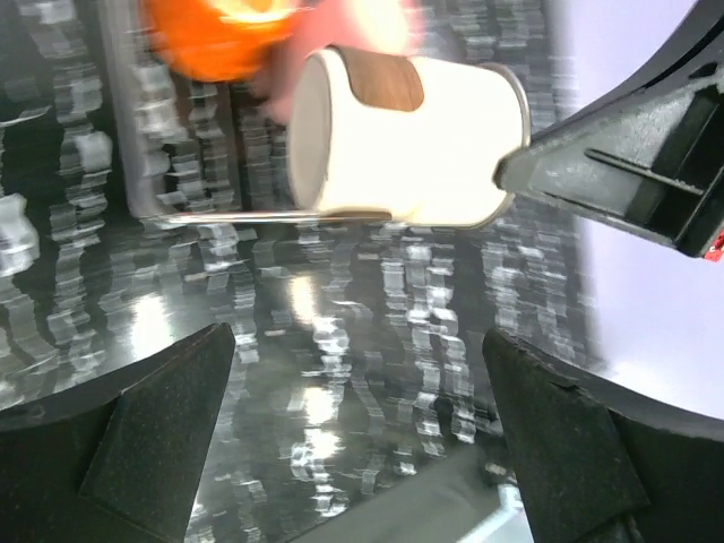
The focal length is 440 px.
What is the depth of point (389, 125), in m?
0.16
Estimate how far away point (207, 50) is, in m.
0.32
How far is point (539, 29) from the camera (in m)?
0.72
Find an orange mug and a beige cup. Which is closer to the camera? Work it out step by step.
Orange mug: at (212, 40), depth ≈ 30.2 cm
Beige cup: at (403, 138), depth ≈ 16.2 cm
Compare the depths: 16.2 < 30.2
Answer: beige cup
